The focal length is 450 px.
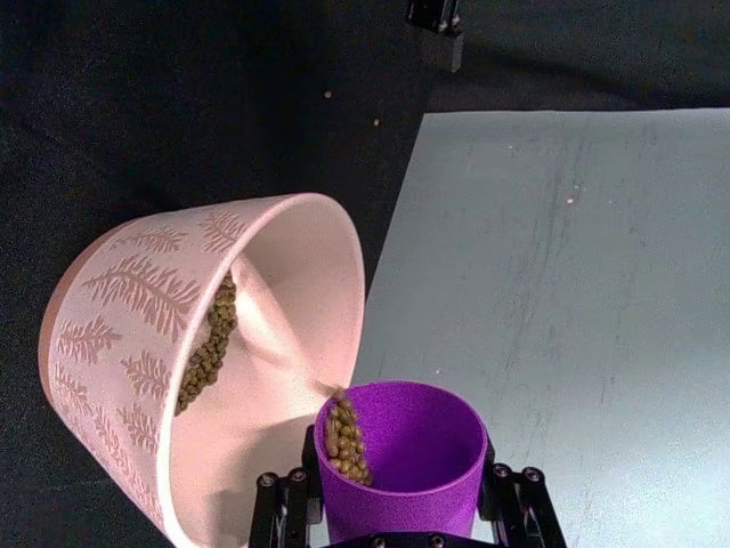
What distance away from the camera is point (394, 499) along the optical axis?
0.118 meters

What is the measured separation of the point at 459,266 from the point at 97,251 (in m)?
0.645

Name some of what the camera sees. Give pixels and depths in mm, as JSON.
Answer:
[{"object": "mung beans", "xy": [210, 343], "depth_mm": 218}]

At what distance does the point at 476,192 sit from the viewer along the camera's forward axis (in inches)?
30.88

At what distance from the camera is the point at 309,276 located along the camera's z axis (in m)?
0.221

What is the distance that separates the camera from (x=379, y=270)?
31.30 inches

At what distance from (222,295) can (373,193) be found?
0.758 ft

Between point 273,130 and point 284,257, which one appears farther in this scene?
point 273,130

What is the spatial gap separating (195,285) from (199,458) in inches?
4.17

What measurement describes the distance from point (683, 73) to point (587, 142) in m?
0.154

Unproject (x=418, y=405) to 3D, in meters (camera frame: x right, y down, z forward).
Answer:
(0.019, 0.047, 0.160)

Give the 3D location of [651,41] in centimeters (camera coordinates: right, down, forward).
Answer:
(42.3, -34.3, 65.5)

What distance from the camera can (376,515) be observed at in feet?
0.399

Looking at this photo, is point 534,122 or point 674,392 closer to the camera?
point 674,392

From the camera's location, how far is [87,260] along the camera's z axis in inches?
6.30

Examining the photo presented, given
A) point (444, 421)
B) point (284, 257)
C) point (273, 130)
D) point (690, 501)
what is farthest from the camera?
point (690, 501)

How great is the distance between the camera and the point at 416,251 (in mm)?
784

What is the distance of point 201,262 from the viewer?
127 millimetres
